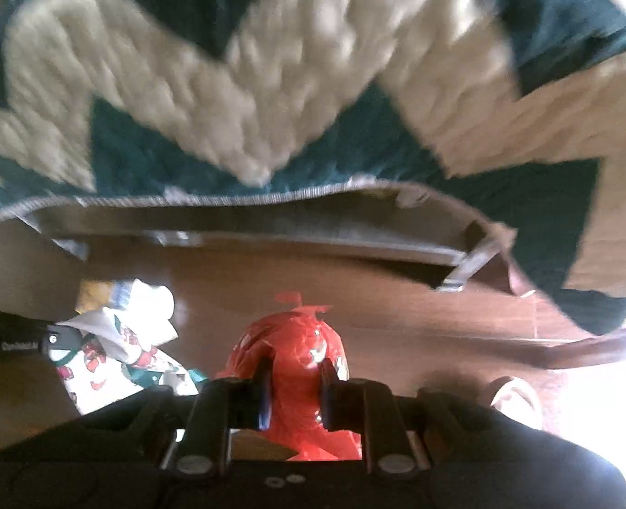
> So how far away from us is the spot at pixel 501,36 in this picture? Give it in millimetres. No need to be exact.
About 108 millimeters
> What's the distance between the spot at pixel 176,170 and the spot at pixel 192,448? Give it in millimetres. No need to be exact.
About 201 millimeters
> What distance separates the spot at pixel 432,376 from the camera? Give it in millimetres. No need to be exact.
About 396 millimeters
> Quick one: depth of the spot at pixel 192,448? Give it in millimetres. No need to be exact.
About 57 millimeters
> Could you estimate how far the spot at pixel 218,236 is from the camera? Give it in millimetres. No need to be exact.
About 376 millimeters
